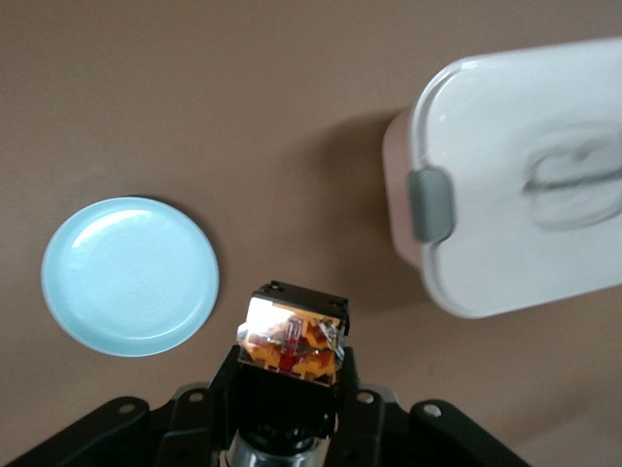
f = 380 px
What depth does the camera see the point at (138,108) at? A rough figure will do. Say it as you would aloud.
sixteen inches
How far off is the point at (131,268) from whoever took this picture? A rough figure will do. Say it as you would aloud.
seventeen inches
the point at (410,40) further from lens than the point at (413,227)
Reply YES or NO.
YES
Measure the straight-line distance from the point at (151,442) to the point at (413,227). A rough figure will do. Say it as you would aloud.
eleven inches
